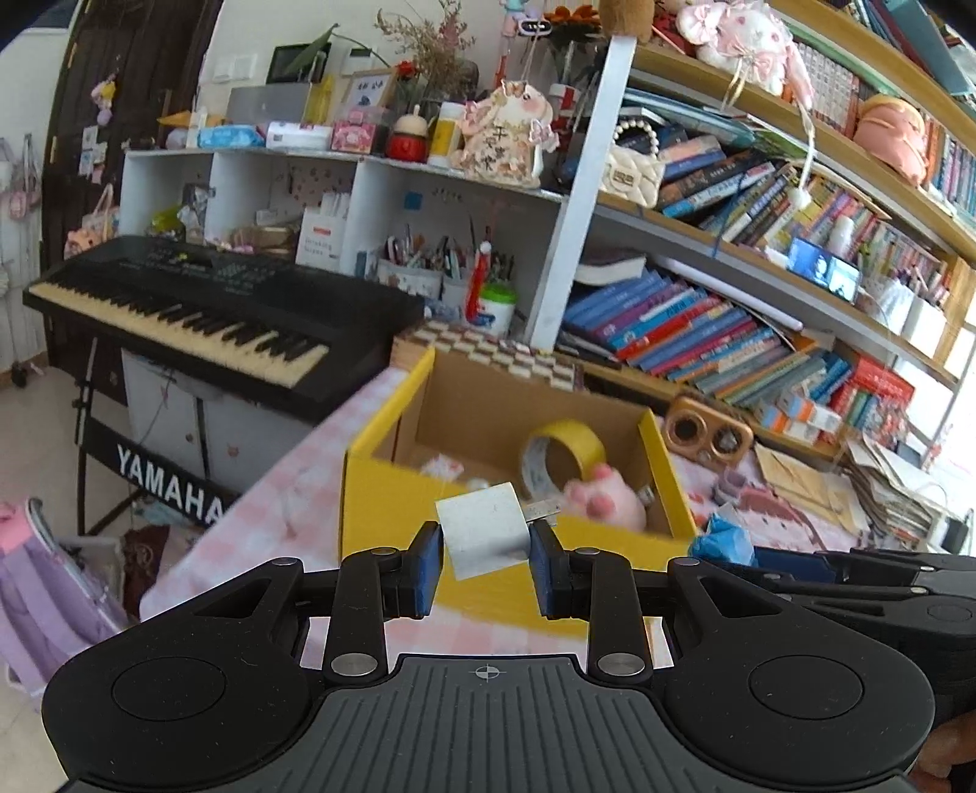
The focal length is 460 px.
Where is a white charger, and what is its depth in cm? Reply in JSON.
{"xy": [484, 529], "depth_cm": 13.9}
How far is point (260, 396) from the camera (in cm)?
53.6
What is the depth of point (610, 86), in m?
0.55
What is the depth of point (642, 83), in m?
0.61
